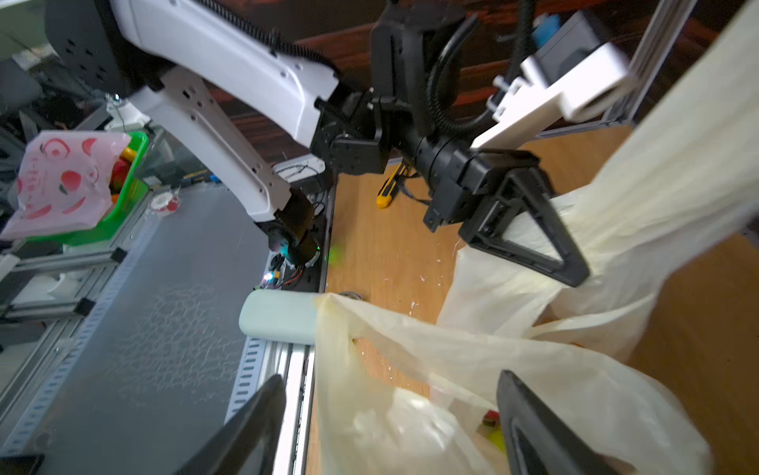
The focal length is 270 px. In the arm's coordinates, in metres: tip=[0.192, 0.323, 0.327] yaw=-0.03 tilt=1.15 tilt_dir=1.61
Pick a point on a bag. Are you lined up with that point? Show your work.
Bag: pixel (673, 193)
Going straight down, the gripper lands at: (421, 442)
Error right in the picture: about 0.133 m
Error up in the picture: about 0.068 m
Picture right, in the arm's axes = (cos(yaw), sin(yaw)) = (cos(-0.03), sin(-0.03)) = (1.000, -0.030)
Picture up, in the arm's axes = (-sin(yaw), cos(yaw)) = (0.030, 1.000)
Move = error right * picture right + error up * picture up = 0.133 * (1.000, -0.030) + 0.068 * (0.030, 1.000) = (0.135, 0.064) m
Goal = tip + move = (0.192, 0.323) + (0.135, 0.064) = (0.327, 0.387) m
Distance to move = sqrt(0.135^2 + 0.064^2) = 0.149 m
Lined up (within 0.02 m)? 0.149 >= 0.02, so no
